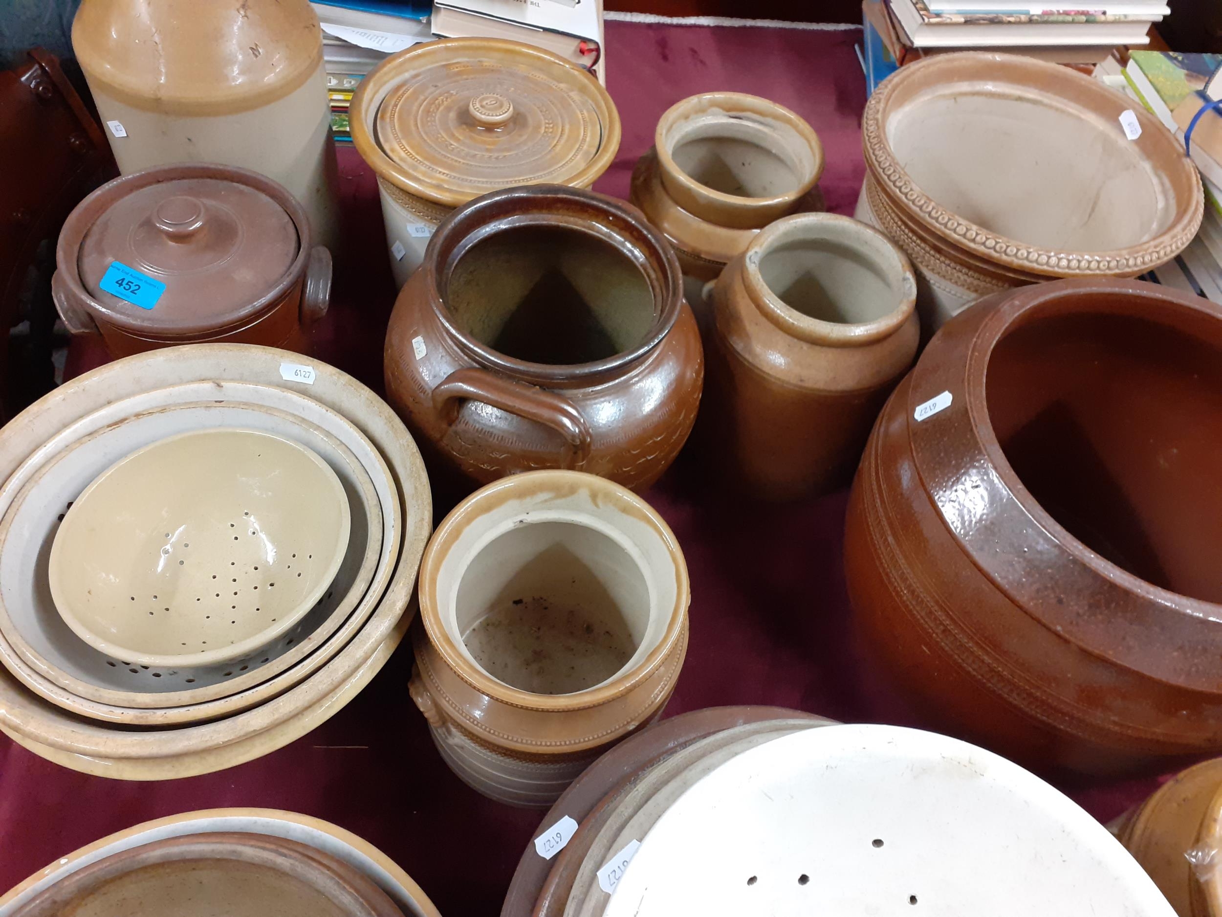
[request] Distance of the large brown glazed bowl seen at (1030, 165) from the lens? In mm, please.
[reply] 913 mm
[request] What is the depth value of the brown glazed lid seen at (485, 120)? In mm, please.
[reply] 831 mm
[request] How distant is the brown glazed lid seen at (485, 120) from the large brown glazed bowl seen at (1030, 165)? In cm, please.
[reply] 47.7 cm
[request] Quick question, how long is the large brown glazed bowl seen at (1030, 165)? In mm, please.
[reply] 297 mm
